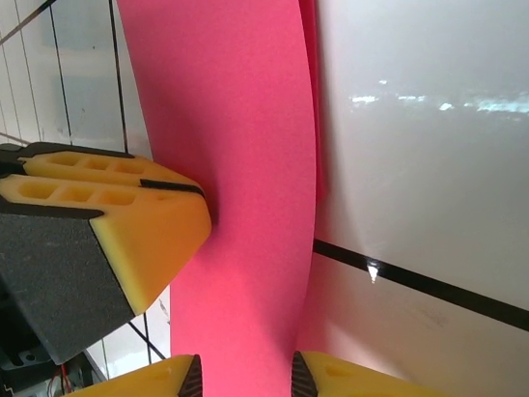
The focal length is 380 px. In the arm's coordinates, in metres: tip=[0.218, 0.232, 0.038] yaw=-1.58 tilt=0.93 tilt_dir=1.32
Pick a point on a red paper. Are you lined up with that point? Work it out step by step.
Red paper: pixel (221, 63)
Going straight down, the gripper lands at: (325, 334)
Error right in the image ≈ -0.042 m
Error up in the image ≈ 0.078 m
Image right, in the arm's axes = (cos(yaw), sin(yaw)) = (cos(-1.58), sin(-1.58)) = (-0.009, -1.000)
Image up, in the arm's axes = (-sin(yaw), cos(yaw)) = (1.000, -0.009)
Move = error right × image right + error up × image up = -0.042 × (-0.009, -1.000) + 0.078 × (1.000, -0.009) = (0.078, 0.041) m
Target = tip + move = (0.218, 0.232) + (0.078, 0.041) = (0.296, 0.273) m
Distance to move = √(0.078² + 0.041²) = 0.088 m
Lined up (within 0.02 m)? 0.088 ≥ 0.02, so no
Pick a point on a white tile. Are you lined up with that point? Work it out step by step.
White tile: pixel (450, 349)
Going straight down, the gripper lands at: (325, 334)
Error right in the image ≈ 0.034 m
Error up in the image ≈ 0.011 m, ignoring height (the point only appears below the landing spot because of the viewpoint)
Image right, in the arm's axes = (cos(yaw), sin(yaw)) = (cos(-1.58), sin(-1.58)) = (-0.009, -1.000)
Image up, in the arm's axes = (-sin(yaw), cos(yaw)) = (1.000, -0.009)
Move = error right × image right + error up × image up = 0.034 × (-0.009, -1.000) + 0.011 × (1.000, -0.009) = (0.011, -0.034) m
Target = tip + move = (0.218, 0.232) + (0.011, -0.034) = (0.229, 0.198) m
Distance to move = √(0.011² + (-0.034)²) = 0.036 m
Lined up (within 0.02 m)? 0.036 ≥ 0.02, so no
